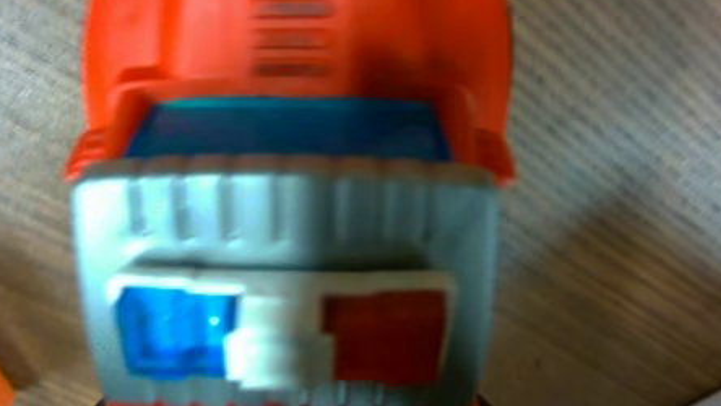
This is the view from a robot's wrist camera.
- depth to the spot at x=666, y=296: 0.145m
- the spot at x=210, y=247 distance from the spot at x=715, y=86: 0.109m
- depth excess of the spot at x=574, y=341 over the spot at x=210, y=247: 0.099m
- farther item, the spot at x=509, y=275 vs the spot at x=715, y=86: the spot at x=509, y=275
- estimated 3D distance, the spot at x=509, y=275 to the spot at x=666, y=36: 0.062m
